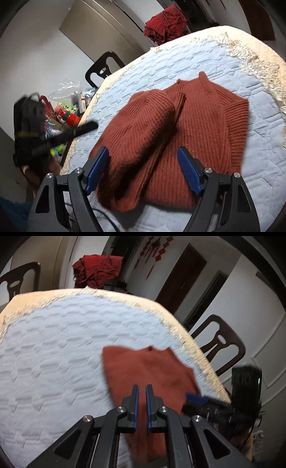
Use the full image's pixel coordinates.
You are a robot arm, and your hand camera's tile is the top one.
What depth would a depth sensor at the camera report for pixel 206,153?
roughly 98mm
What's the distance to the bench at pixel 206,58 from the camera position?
roughly 201mm
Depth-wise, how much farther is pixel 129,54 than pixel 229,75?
roughly 907mm
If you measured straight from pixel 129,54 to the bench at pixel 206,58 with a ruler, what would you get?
roughly 1059mm
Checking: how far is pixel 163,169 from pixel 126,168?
roughly 40mm
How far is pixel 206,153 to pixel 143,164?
roughly 71mm
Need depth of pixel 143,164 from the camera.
roughly 115mm
